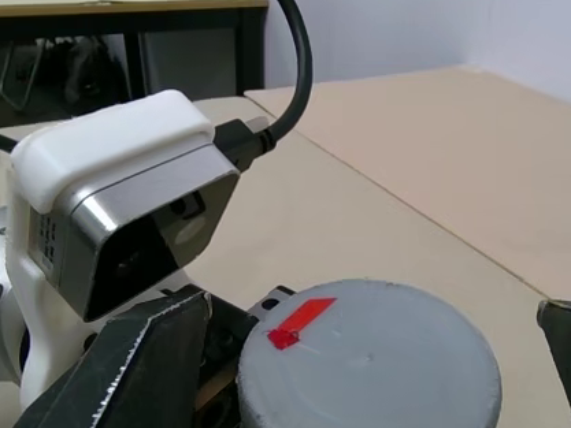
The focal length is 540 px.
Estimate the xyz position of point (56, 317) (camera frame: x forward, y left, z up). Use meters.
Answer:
(0.141, 0.058, -0.027)

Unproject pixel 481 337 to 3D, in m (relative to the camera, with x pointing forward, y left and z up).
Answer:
(0.099, -0.038, -0.024)

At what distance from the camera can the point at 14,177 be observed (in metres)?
0.117

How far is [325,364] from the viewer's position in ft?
0.298

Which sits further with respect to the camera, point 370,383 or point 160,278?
point 160,278

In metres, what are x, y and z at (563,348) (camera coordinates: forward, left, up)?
(0.090, -0.049, -0.024)

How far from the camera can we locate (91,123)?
0.120m

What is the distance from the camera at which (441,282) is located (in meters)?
0.344

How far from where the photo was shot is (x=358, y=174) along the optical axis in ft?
1.605

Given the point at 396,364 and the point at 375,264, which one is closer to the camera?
the point at 396,364

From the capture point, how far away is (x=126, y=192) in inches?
4.54

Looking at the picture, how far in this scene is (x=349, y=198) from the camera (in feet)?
1.460

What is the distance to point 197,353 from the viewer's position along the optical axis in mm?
103

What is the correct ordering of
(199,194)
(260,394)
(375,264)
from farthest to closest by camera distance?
(375,264) > (199,194) > (260,394)

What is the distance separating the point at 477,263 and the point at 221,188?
278 millimetres

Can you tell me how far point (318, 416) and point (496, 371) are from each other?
3.4cm

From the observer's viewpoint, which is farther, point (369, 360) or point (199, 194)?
point (199, 194)

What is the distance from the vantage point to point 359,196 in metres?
0.451

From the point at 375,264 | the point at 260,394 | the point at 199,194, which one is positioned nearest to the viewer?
the point at 260,394

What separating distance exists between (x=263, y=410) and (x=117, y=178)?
0.059m

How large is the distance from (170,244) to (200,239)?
13 millimetres

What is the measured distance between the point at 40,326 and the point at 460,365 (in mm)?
105

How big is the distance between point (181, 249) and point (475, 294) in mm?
243
